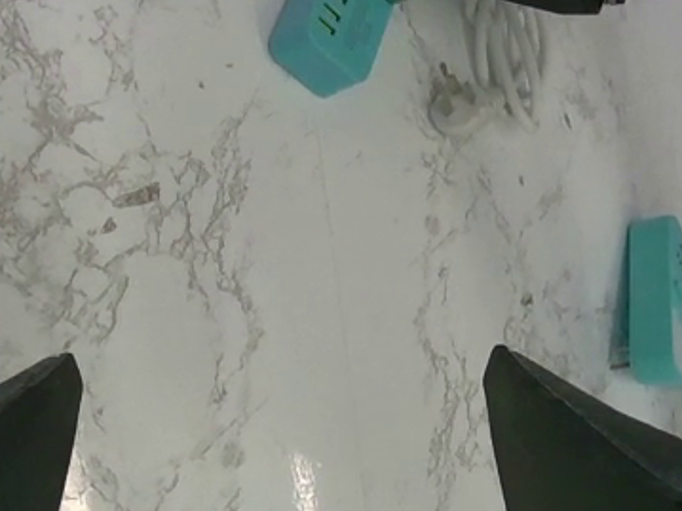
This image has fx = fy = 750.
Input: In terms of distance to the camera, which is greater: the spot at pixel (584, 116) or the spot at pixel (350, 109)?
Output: the spot at pixel (584, 116)
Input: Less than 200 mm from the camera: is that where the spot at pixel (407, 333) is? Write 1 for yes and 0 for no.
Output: 0
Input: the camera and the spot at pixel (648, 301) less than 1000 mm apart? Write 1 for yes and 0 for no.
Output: 1
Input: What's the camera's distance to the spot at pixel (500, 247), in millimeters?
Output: around 508 mm
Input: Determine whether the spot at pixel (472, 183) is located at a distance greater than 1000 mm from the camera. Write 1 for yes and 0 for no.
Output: 0
